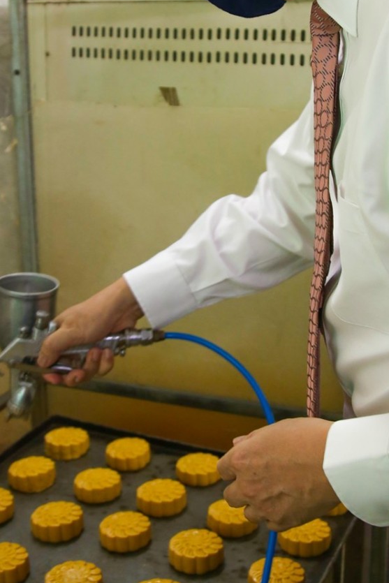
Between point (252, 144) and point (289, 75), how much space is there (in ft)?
0.50

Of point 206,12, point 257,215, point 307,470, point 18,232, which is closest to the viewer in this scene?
point 307,470

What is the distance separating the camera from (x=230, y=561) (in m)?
1.28

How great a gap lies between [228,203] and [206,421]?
0.60 meters

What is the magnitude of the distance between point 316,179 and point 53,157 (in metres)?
0.93

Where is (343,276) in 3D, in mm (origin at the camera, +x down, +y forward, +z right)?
(-18, 930, 165)

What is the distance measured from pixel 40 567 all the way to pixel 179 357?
1.93 feet

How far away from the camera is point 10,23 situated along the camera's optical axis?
5.61 ft

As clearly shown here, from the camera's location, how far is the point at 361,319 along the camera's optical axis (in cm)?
95

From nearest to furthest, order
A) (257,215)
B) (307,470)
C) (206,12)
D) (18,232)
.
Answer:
(307,470) → (257,215) → (206,12) → (18,232)

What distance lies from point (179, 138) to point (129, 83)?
0.50 feet

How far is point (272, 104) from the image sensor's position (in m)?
1.52

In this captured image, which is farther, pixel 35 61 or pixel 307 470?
pixel 35 61

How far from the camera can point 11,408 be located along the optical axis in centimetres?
133

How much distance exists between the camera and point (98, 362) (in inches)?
50.5

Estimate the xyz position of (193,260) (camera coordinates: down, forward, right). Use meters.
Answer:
(-0.05, 1.30, 0.00)

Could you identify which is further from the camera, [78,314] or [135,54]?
[135,54]

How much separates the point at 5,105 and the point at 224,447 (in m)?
0.85

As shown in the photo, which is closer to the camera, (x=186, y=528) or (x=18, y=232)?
(x=186, y=528)

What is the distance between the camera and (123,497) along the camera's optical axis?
1.42 metres

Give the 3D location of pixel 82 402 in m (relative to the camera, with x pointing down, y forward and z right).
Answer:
(0.24, 1.92, -0.25)

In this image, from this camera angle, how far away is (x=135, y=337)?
4.10 feet

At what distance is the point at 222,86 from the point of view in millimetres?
1548
